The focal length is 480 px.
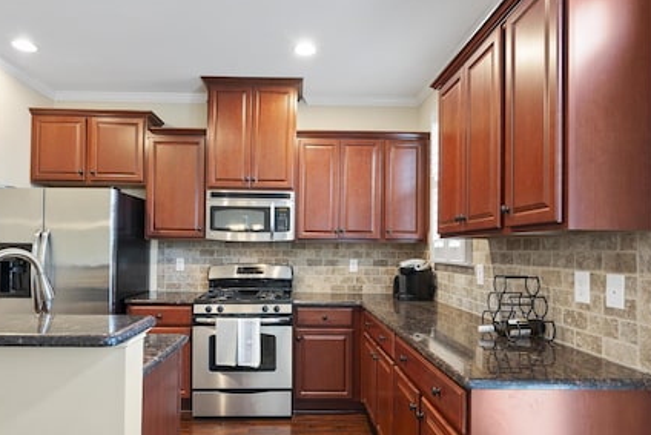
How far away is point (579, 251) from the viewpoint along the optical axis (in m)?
2.03

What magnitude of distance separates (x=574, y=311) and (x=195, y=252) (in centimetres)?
315

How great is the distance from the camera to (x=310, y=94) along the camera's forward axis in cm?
432

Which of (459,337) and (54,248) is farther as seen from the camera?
(54,248)

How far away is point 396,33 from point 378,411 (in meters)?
2.39

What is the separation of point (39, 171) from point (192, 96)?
1.43m

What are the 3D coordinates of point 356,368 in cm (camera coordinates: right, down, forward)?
(24, 119, 373)

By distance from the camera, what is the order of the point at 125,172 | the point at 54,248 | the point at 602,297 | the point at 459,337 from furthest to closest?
the point at 125,172 > the point at 54,248 > the point at 459,337 > the point at 602,297

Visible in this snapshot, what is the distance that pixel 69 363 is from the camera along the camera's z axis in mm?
1303

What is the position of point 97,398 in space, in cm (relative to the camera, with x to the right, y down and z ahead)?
(-65, 52, 131)

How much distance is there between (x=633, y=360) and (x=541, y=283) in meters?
0.69

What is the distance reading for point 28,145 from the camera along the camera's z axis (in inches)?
152

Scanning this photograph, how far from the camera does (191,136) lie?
4.02 m

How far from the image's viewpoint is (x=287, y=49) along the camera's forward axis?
3.37 m

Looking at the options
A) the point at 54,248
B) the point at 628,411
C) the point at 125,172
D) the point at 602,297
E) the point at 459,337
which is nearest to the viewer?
the point at 628,411

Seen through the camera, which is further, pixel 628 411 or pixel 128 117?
pixel 128 117

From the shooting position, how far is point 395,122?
14.7 ft

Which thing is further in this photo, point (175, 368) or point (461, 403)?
point (175, 368)

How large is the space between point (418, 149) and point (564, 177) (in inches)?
105

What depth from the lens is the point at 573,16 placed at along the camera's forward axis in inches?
62.8

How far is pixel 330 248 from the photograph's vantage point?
4.39 meters

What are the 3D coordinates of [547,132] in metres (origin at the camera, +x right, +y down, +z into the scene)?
(0.73, -0.28, 1.66)

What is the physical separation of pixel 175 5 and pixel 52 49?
1.20 meters
